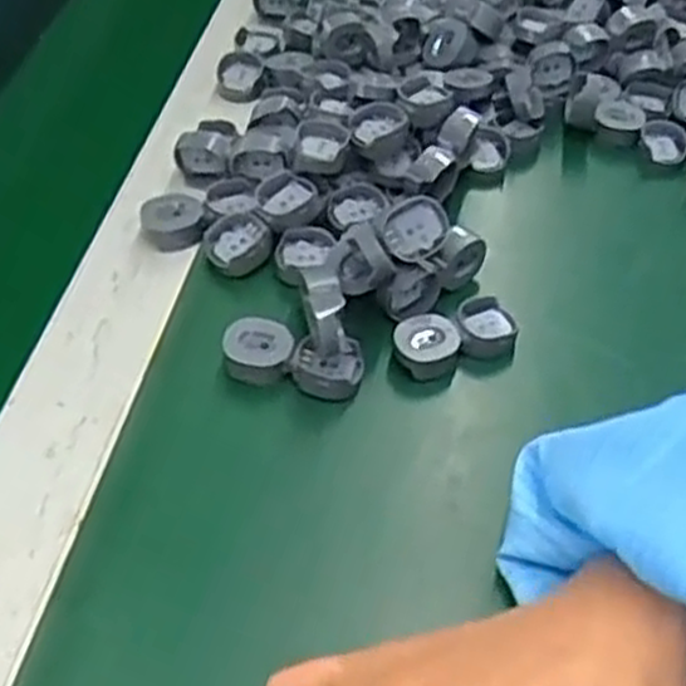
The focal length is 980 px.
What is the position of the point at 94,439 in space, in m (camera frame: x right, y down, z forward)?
(-0.097, 0.038, 0.394)

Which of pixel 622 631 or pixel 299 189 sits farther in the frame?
pixel 299 189

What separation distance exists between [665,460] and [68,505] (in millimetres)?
217

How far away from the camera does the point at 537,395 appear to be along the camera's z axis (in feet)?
1.333

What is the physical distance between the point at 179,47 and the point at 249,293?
0.473 meters

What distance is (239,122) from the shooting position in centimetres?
50.4

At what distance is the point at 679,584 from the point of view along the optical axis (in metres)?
0.254

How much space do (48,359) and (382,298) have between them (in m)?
0.142

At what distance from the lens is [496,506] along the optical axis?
0.361 m

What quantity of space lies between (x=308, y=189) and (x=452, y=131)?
79 millimetres

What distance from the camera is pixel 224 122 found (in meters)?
0.504

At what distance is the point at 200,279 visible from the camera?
44.6 centimetres

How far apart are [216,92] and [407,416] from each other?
228 mm

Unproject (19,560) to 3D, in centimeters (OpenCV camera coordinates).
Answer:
(-11.4, 7.7, 35.7)

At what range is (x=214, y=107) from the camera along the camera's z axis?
52.3 cm

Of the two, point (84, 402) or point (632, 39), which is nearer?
point (84, 402)

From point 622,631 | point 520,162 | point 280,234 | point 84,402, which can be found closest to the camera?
point 622,631

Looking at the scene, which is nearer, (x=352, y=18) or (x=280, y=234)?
(x=280, y=234)

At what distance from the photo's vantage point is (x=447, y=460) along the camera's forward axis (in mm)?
388

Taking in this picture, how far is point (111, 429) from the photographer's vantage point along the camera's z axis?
39.7cm

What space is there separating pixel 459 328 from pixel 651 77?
0.747ft

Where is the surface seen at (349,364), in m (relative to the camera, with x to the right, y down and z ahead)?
(0.003, 0.009, 0.411)

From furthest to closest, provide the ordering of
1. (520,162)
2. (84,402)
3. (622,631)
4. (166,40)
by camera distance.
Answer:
(166,40) → (520,162) → (84,402) → (622,631)
